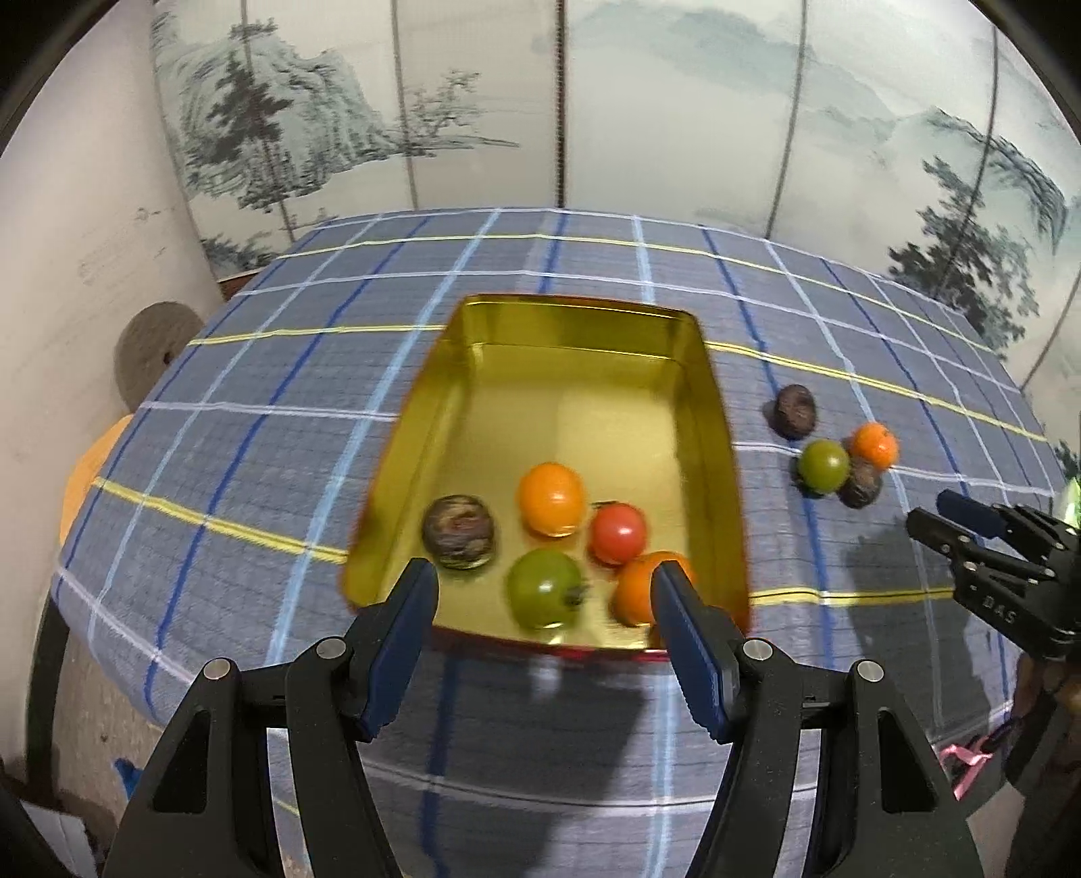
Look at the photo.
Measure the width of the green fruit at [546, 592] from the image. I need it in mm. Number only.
34
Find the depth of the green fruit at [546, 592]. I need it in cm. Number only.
17.4
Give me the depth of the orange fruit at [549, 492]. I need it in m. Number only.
0.206
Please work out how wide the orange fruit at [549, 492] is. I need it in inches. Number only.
1.3
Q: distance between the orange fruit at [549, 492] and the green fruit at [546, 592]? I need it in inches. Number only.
2.1
